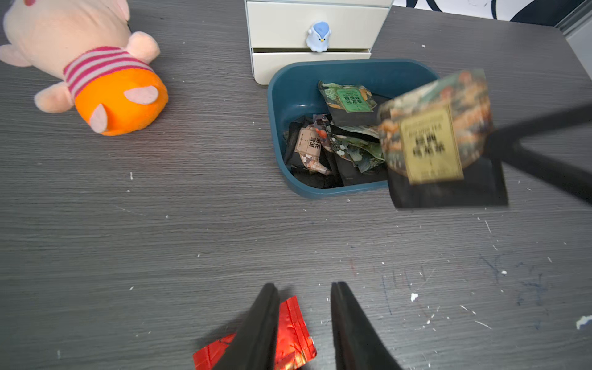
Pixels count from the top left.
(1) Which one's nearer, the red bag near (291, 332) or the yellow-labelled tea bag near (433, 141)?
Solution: yellow-labelled tea bag
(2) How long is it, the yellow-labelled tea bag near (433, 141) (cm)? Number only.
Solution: 4.9
